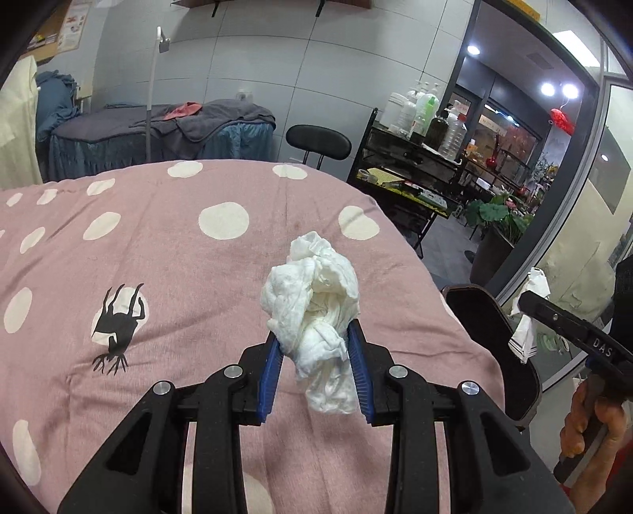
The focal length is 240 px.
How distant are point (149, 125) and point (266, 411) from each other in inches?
29.96

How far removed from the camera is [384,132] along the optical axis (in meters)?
0.675

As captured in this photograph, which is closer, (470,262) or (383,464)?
(383,464)

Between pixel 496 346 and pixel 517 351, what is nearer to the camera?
pixel 517 351

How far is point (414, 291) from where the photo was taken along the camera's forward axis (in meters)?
0.274

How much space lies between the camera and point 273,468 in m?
0.110

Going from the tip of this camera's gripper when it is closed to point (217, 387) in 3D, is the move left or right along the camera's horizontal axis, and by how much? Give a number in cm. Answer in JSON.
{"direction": "left", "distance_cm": 3.3}

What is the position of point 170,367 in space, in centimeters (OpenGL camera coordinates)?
(-11.0, -7.6, -14.6)

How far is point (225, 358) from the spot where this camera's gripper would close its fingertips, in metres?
0.092

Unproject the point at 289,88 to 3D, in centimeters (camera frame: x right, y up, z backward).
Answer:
(-15.2, 93.3, -103.1)

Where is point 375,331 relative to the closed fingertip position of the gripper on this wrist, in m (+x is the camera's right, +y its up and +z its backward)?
(0.059, -0.033, -0.108)

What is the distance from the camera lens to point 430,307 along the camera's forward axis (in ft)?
0.841

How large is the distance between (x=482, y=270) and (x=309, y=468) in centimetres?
222.8

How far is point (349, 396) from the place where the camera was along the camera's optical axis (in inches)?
4.04

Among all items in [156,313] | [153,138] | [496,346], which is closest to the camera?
[156,313]

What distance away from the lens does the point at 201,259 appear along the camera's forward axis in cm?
24.9

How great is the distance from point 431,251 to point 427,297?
2.170m

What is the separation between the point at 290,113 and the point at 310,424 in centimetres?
135.0

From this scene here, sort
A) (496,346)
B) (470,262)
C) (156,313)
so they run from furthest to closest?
(470,262) → (496,346) → (156,313)

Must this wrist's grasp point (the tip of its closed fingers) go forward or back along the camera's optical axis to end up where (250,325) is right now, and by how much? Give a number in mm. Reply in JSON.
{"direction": "forward", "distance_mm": 90}

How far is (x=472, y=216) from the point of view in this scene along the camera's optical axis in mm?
1821

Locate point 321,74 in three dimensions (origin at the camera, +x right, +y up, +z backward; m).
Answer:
(0.021, 0.965, -0.953)

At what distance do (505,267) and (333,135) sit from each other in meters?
1.442

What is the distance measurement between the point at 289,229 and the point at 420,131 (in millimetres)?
698

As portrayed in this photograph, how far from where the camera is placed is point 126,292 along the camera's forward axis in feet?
0.593

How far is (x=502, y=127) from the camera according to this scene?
2.763 metres

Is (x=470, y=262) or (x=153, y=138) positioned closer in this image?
(x=153, y=138)
